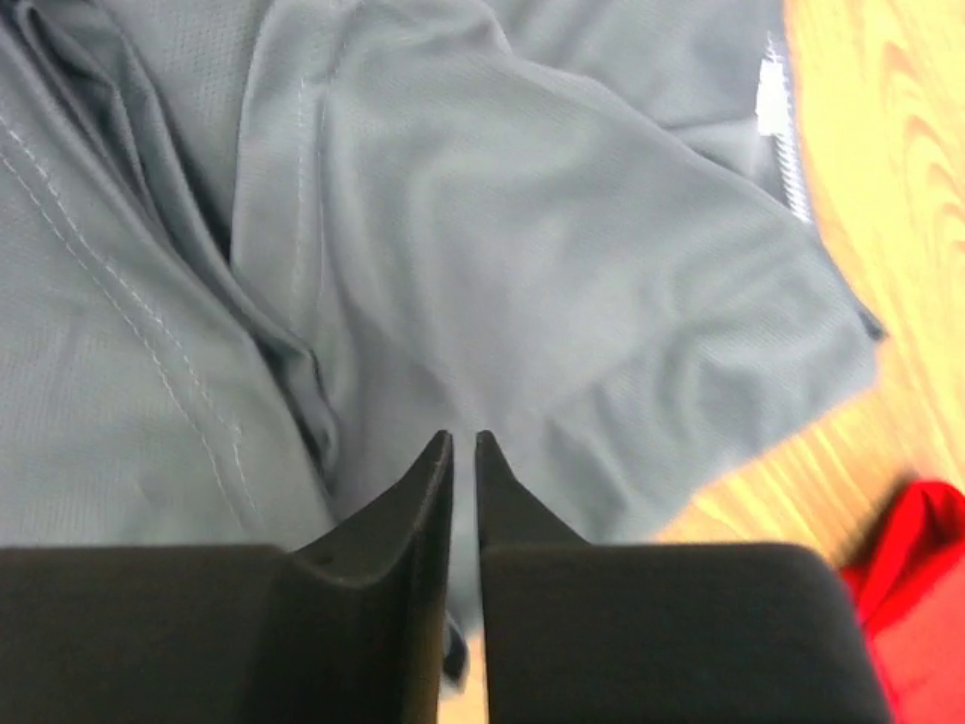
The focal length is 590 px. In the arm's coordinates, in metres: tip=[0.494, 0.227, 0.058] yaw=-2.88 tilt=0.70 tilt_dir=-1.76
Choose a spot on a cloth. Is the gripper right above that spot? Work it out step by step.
Cloth: at (909, 584)
Going straight down, the gripper lands at: (431, 407)
Gap right in the picture: about 0.202 m
Gap up in the picture: about -0.100 m
Picture right, in the arm's axes = (cos(yaw), sin(yaw)) = (cos(-2.88), sin(-2.88)) = (-0.966, -0.259)
Picture up, in the arm's axes = (-sin(yaw), cos(yaw)) = (0.259, -0.966)
Move = gap right * picture right + gap up * picture up = 0.202 * (-0.966, -0.259) + (-0.100) * (0.259, -0.966) = (-0.221, 0.044) m
New position = tip + move = (0.494, 0.227) + (-0.221, 0.044) = (0.273, 0.271) m
Length of the move = sqrt((-0.221)^2 + 0.044^2) = 0.225 m
Lined up (within 0.02 m)? 0.225 >= 0.02, so no
